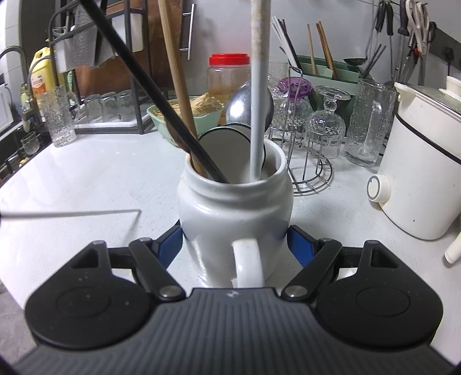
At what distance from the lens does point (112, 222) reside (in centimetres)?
24.7

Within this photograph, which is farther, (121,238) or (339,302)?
(121,238)

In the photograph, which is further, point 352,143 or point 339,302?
point 352,143

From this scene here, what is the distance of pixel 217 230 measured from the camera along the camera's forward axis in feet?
0.33

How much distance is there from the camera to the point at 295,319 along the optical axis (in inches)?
1.70

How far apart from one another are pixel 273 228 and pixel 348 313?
7.1 centimetres

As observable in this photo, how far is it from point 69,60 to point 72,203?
40.3cm

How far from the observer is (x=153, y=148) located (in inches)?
15.80

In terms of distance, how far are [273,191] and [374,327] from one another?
0.259 ft

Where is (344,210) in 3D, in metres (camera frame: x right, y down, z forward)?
(0.157, 0.047, 0.266)

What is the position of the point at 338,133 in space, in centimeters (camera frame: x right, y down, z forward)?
(16.5, -6.9, 30.0)

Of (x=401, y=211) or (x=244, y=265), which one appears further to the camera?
(x=401, y=211)

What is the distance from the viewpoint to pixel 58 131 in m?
0.41

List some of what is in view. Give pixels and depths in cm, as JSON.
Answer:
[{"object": "white mug", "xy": [234, 214], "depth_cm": 9.9}]

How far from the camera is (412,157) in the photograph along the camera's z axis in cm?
19.2

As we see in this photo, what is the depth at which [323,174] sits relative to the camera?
1.080 ft

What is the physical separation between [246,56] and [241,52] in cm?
7.0

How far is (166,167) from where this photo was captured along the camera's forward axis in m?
0.35
